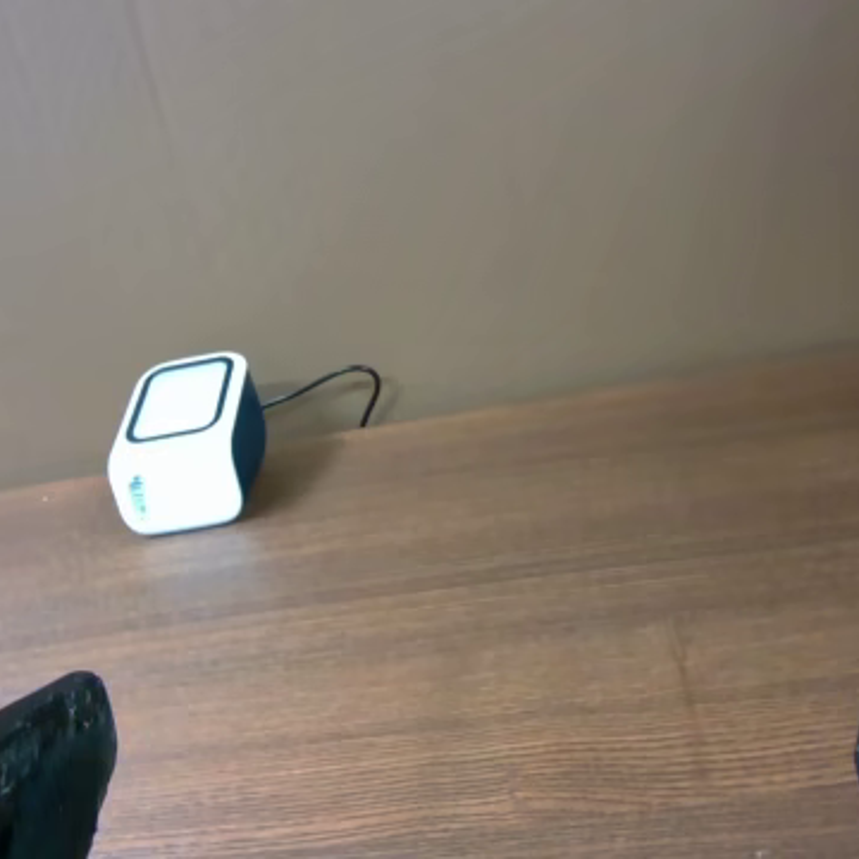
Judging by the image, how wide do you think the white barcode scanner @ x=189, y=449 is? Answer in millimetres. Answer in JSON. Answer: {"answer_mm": 105}
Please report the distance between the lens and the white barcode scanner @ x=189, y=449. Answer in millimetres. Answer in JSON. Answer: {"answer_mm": 522}
